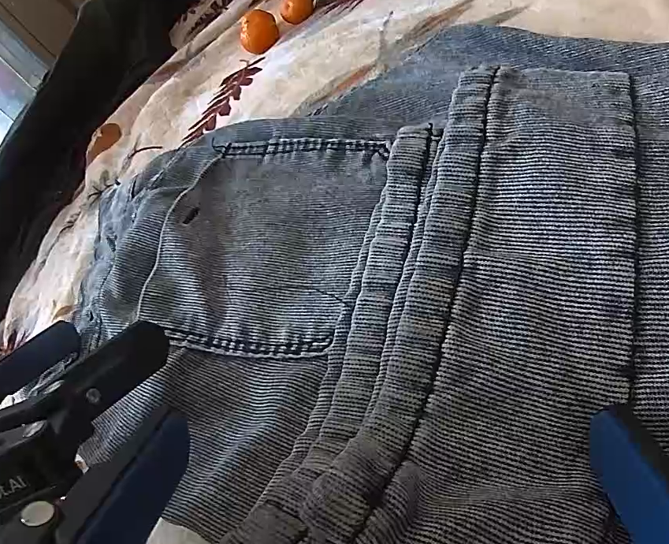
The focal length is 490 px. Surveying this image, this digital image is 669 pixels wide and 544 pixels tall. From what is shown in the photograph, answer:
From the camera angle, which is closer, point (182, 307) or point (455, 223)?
point (455, 223)

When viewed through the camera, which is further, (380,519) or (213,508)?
(213,508)

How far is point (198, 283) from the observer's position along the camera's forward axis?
198mm

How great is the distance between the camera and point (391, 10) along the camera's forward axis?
32.9cm

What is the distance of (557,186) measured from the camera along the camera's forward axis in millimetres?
129

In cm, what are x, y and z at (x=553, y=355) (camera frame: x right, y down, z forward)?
(5.4, 2.1, 11.0)

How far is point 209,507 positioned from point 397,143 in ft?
0.455

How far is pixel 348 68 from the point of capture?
1.020ft

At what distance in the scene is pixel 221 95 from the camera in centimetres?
43.0

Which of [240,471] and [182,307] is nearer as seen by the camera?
[240,471]

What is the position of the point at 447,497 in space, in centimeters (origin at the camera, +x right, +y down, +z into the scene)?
(2.6, 5.4, 10.4)

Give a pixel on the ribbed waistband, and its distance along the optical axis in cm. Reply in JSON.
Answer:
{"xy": [369, 422], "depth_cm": 12.4}

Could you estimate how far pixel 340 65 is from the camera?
1.051ft

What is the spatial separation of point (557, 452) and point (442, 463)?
1.12 inches

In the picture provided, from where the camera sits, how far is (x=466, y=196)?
146mm

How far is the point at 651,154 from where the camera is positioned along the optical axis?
11.5 cm

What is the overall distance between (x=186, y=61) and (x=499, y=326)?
573mm

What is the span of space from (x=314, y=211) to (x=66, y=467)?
5.26 inches
